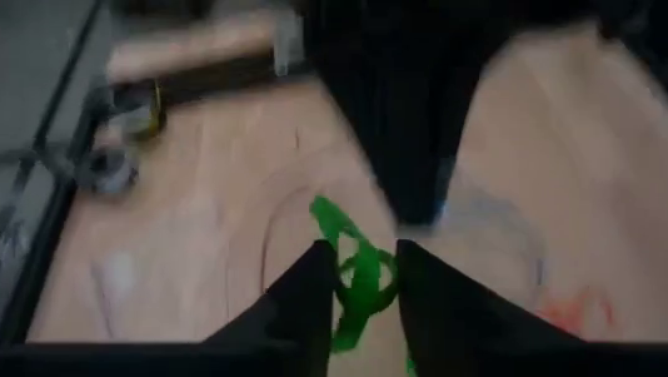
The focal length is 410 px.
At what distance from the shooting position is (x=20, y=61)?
2266 mm

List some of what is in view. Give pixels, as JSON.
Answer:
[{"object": "green band", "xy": [358, 276]}]

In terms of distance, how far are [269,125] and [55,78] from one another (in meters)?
2.152

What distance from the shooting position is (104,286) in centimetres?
43.9

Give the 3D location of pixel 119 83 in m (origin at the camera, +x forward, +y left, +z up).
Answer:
(0.617, 0.331, 0.162)

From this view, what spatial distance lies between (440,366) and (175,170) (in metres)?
0.504

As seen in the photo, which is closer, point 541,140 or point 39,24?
point 541,140

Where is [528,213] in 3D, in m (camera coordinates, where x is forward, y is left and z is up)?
(0.400, -0.192, -0.025)

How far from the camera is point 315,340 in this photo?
71 millimetres

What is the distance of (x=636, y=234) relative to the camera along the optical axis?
37.0cm

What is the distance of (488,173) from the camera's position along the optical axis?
435 mm

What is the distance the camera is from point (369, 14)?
116mm

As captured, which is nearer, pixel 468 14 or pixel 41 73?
pixel 468 14

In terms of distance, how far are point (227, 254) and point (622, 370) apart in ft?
1.400

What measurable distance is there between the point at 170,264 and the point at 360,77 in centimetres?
37.1

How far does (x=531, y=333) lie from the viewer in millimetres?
60

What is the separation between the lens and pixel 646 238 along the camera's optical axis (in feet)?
1.200

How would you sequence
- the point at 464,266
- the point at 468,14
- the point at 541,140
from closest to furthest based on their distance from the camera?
1. the point at 468,14
2. the point at 464,266
3. the point at 541,140
